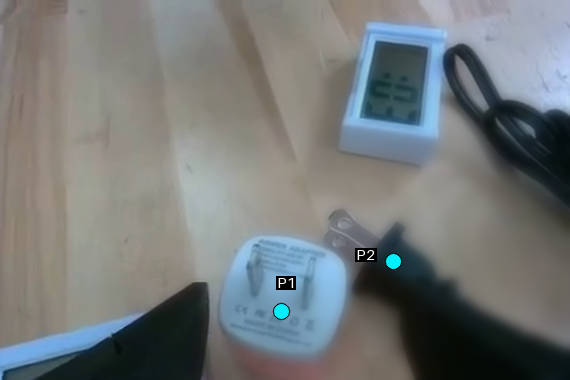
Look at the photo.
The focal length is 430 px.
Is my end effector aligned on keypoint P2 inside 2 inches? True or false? True
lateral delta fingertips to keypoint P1 0.3 inches to the left
